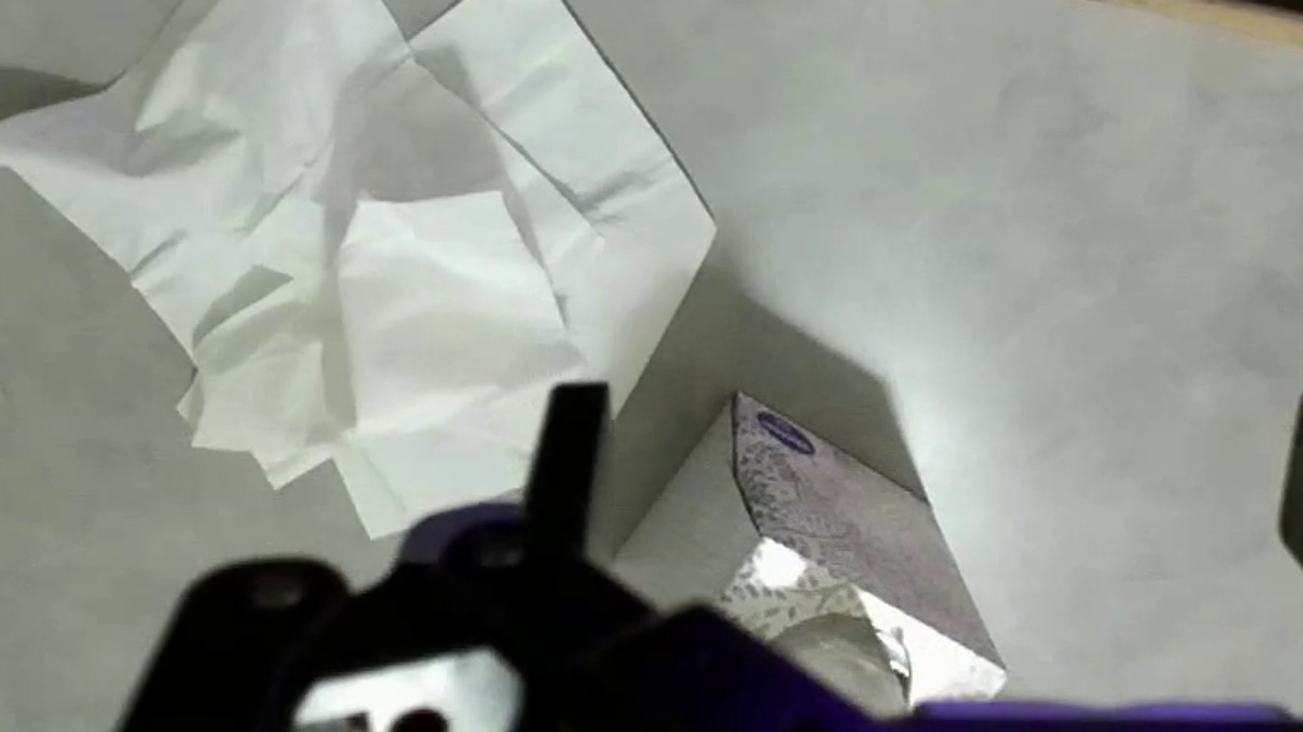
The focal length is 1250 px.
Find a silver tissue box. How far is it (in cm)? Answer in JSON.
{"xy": [781, 536], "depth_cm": 44.6}
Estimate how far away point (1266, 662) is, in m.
0.624
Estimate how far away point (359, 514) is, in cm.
58.0
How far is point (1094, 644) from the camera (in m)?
0.616
